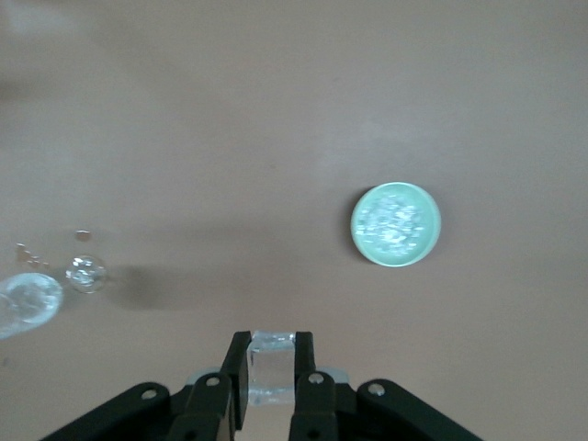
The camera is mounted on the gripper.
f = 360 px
Give me the depth of the pale green bowl. No need to be exact. 57 centimetres
What would you say the width of the pale green bowl is? No need to be exact. 14 centimetres
